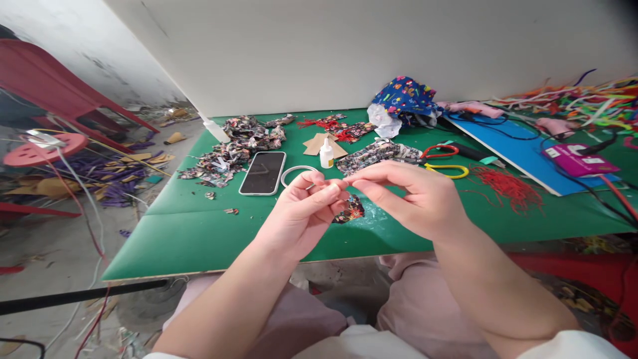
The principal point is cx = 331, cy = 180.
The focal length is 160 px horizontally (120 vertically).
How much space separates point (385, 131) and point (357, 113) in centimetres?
15.0

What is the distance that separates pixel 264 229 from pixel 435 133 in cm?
54.1

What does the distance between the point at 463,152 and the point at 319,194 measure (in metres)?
0.45

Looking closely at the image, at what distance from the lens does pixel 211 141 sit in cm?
43.8

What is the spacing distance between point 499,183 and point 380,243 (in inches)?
12.51

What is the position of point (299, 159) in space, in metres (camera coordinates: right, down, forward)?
(-0.079, -0.070, 0.390)

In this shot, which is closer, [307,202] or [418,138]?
[307,202]

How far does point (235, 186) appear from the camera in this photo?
333 mm

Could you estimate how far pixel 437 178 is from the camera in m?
0.11

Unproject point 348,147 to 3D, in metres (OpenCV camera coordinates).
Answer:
(0.046, -0.118, 0.420)

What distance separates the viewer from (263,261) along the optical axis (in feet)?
0.45

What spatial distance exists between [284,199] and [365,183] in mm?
86

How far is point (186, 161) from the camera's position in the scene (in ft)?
1.28

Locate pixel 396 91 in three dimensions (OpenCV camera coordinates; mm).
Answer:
(172, -310, 412)

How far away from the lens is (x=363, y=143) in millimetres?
434

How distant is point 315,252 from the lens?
25.1 centimetres

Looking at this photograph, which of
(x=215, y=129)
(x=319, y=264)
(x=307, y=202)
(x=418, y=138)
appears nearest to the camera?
(x=307, y=202)

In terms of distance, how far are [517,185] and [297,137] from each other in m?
0.54

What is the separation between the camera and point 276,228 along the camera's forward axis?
0.13 metres

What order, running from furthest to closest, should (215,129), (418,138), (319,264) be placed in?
(319,264)
(418,138)
(215,129)

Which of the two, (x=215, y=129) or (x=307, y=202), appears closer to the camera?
(x=307, y=202)

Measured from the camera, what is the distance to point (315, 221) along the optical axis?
16.7cm
